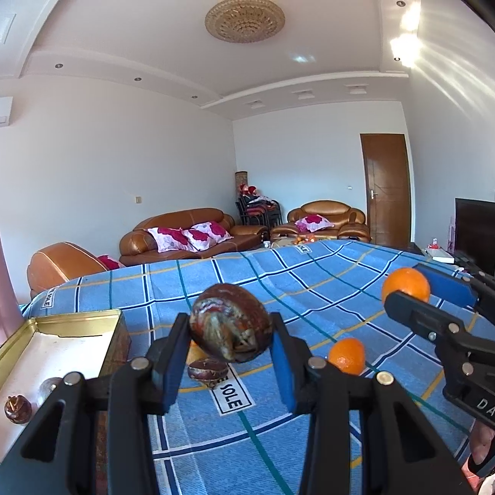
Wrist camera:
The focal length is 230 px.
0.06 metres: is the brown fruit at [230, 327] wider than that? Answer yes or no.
no
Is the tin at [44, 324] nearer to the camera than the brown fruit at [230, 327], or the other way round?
brown fruit
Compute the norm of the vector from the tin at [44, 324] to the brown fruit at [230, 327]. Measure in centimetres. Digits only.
38.5
